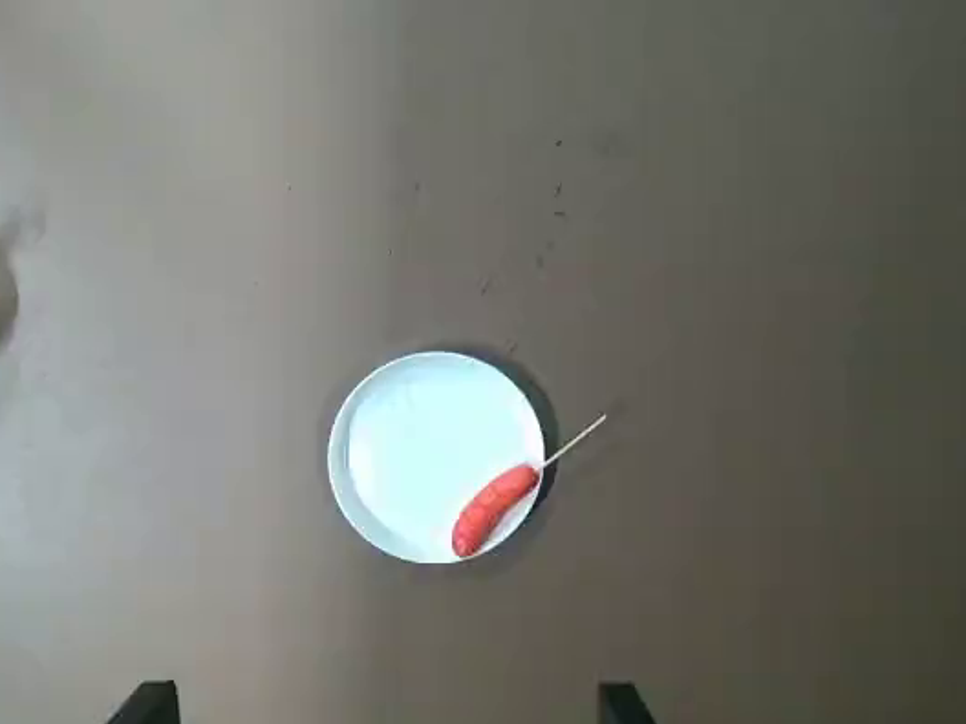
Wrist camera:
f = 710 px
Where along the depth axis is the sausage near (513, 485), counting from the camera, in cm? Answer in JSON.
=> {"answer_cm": 59.6}
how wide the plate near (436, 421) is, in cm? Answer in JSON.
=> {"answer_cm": 18.2}
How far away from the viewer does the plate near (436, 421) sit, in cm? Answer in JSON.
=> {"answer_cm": 61.0}
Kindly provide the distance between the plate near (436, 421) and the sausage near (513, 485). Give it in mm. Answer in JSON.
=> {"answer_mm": 85}
